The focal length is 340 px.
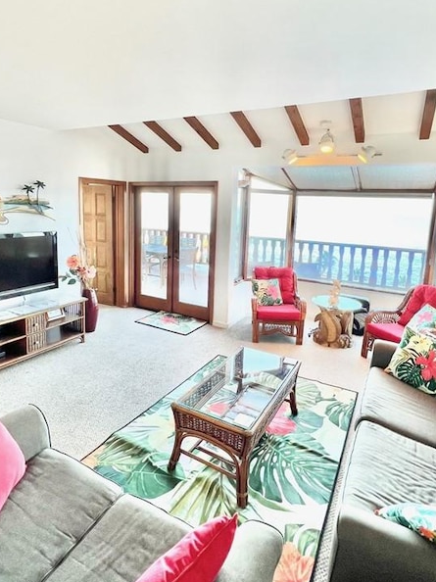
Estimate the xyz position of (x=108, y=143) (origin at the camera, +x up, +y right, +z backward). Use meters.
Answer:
(2.11, -1.55, -4.60)

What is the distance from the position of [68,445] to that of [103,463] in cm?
32

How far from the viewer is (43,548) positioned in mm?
1317

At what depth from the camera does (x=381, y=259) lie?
5620 mm

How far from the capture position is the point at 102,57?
2020 mm

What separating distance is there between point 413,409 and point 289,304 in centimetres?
242

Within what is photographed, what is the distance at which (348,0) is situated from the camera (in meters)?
1.39

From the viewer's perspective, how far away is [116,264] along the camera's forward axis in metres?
5.43

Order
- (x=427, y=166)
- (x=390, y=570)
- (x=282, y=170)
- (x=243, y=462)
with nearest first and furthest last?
(x=390, y=570)
(x=243, y=462)
(x=427, y=166)
(x=282, y=170)

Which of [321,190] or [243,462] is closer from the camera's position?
[243,462]

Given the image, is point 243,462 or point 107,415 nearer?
point 243,462

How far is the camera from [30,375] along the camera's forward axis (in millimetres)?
3269

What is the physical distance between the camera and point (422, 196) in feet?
16.3

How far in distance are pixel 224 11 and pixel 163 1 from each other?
0.30 m

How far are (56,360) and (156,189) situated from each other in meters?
2.75

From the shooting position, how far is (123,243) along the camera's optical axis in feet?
17.4

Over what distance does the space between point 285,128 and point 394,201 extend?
2.55m

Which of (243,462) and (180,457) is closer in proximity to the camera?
(243,462)

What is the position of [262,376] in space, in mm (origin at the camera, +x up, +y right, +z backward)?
(-625, 335, -2670)

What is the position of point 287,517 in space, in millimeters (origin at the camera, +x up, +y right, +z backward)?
(-1175, 368, -1945)

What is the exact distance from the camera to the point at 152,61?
2062 millimetres

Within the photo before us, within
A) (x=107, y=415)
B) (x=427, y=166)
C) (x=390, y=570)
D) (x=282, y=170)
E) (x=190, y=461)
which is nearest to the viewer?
(x=390, y=570)

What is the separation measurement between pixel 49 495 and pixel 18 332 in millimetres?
2415
